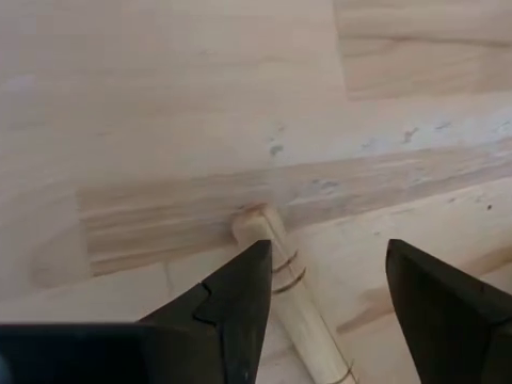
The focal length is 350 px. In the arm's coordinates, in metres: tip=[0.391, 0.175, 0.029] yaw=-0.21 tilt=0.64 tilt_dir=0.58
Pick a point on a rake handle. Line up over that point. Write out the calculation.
Rake handle: at (290, 290)
Where the gripper would land: (294, 247)
Offset right in the image: about -0.001 m
Offset up in the image: about -0.015 m
Image right, in the arm's axes = (cos(yaw), sin(yaw)) = (cos(-0.21), sin(-0.21)) = (0.978, -0.208)
Image up, in the arm's axes = (-sin(yaw), cos(yaw)) = (0.208, 0.978)
Move = offset right * image right + offset up * image up = -0.001 * (0.978, -0.208) + (-0.015) * (0.208, 0.978) = (-0.004, -0.014) m
New position = tip + move = (0.391, 0.175) + (-0.004, -0.014) = (0.387, 0.161) m
Distance to move = sqrt((-0.004)^2 + (-0.014)^2) = 0.015 m
Lined up before the move (within 0.02 m)? 0.015 < 0.02, so yes
